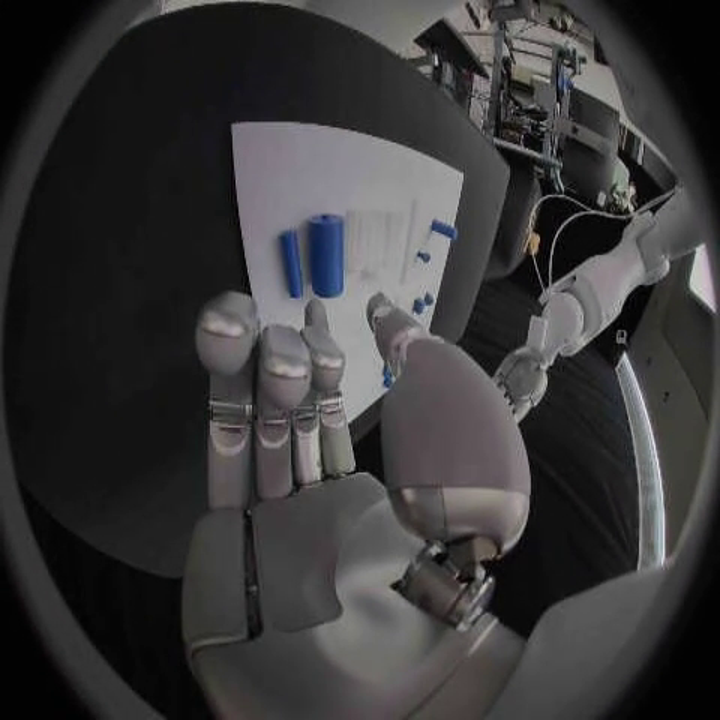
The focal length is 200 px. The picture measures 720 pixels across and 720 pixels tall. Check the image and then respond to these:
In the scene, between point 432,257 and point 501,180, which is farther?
point 501,180

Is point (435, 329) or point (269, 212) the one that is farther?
point (435, 329)

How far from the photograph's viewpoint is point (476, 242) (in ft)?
1.527

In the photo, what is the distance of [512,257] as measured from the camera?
107.5cm

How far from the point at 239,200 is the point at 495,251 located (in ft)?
5.026

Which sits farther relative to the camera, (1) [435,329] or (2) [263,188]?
(1) [435,329]

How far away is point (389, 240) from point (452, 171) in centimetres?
17.6

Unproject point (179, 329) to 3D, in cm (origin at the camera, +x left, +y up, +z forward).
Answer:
(14.7, 2.0, 13.1)

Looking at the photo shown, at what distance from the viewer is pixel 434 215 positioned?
0.277 meters

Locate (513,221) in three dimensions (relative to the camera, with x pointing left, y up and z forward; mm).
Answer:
(-1046, 722, 953)

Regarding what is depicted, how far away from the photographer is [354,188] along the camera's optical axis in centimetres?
17.7

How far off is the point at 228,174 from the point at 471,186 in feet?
1.447

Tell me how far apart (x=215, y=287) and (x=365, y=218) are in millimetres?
160

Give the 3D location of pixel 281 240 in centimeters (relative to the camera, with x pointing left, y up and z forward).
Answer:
(6.1, 8.0, 15.2)

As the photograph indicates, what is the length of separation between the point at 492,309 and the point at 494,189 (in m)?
1.676

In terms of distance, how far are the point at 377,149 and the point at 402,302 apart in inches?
7.87

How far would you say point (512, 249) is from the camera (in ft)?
3.444

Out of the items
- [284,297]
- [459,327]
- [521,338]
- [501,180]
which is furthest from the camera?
[521,338]

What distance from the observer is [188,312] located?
0.433 ft

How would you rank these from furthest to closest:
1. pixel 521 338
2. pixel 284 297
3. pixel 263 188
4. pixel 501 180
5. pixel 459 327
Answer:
pixel 521 338 > pixel 459 327 > pixel 501 180 > pixel 284 297 > pixel 263 188

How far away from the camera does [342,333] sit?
263mm

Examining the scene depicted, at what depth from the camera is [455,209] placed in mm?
313

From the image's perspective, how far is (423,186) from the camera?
0.766ft
